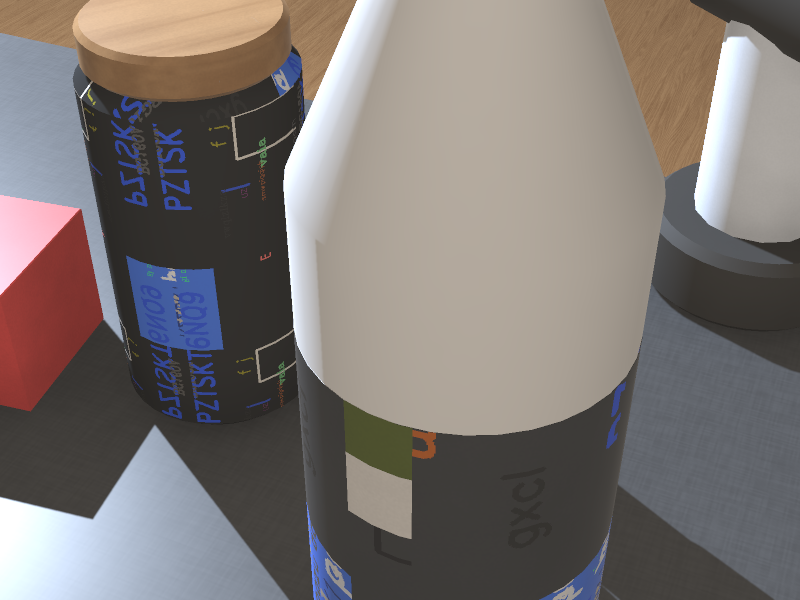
### Depth check: is the jar at [195, 195] in front of the spot at [74, 297] from the camera's point of view?
Yes

### Let me check the distance from the spot at [313, 55] to the jar at [195, 195]. Tell me briefly.
Around 198.4 cm, point to point.

### Who is nearer to the camera, the spot at [275, 16] or the spot at [313, 55]? Answer in a sentence.
The spot at [275, 16] is closer to the camera.

### From where the camera is, is the spot at [643, 518] the more distant one compared to the spot at [703, 120]?
No

### Tell me how far into the scene the spot at [561, 412] sits, measured from the camera. Tell me briefly.
22.4 cm from the camera.

### Estimate depth: the spot at [707, 511]. Answer in a sentence.
The spot at [707, 511] sits about 40.4 cm away.

### Find the real distance, not the image one, between the spot at [703, 120] and the spot at [707, 511]. Answer in a sentence.
It comes to 178.6 cm.

